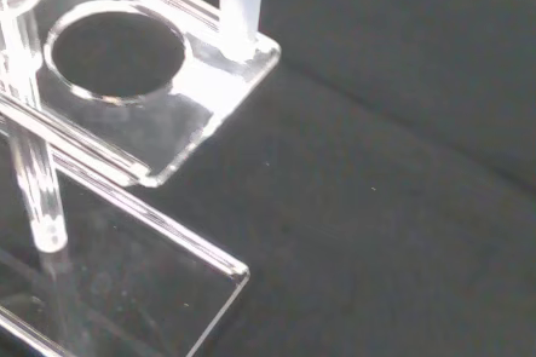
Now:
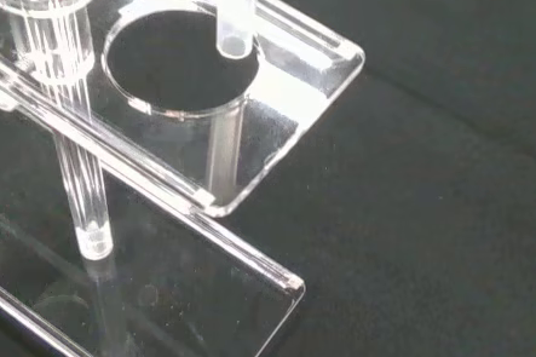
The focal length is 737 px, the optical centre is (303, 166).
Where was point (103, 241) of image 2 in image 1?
[57, 234]
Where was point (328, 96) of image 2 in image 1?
[247, 83]
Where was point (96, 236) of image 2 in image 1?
[50, 229]
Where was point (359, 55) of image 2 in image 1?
[275, 48]
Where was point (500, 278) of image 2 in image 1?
[429, 260]
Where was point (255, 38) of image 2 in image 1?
[183, 35]
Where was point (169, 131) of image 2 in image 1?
[107, 114]
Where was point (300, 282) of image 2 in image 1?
[244, 268]
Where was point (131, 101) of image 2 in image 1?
[72, 89]
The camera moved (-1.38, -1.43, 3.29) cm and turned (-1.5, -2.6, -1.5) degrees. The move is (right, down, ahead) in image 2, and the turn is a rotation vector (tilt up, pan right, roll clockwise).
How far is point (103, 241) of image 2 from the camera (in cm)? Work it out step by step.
Same point in image 1: (57, 234)
Lens distortion: small
Without the rotation = (57, 234) rotated by (1.5, 2.6, 1.5) degrees = (93, 208)
Parallax in y = 208 - 241 = -33 px
Pixels from centre = 208 - 166 = 42 px
Depth = (focal length × move down - pixels from centre × move ahead) / parallax = (737 × (-1.43) - 42 × 3.29) / (-33) = (-1053.91 - 138.18) / (-33) = -1192.09 / (-33) = 36.1 cm
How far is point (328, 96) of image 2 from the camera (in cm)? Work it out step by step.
Same point in image 1: (247, 83)
Lens distortion: small
Without the rotation = (247, 83) rotated by (1.5, 2.6, 1.5) degrees = (283, 63)
Parallax in x = 283 - 328 = -45 px
Pixels from centre = 283 - 303 = -20 px
Depth = (focal length × move right - pixels from centre × move ahead) / parallax = (737 × (-1.38) - (-20) × 3.29) / (-45) = (-1017.06 - (-65.8)) / (-45) = -951.26 / (-45) = 21.1 cm
